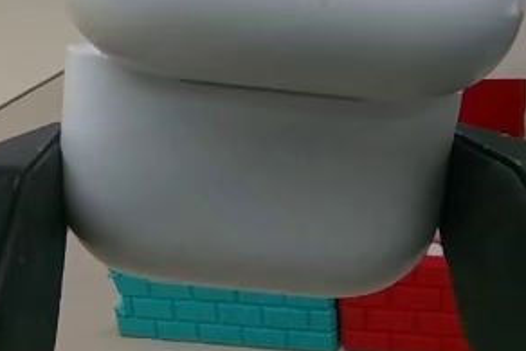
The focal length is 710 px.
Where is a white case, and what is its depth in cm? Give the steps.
Pixel: (278, 99)
Edge pixels: (66, 67), (456, 112)
Size in the image = √((456 − 66)² + (112 − 67)²) = 393 px
Physical size ≈ 4.8 cm
Depth = focal length × physical size ÷ size in the image = 710 × 4.8 ÷ 393 = 8.7 cm
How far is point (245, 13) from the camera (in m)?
0.072
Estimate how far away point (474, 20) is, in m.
0.072
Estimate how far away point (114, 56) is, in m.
0.078
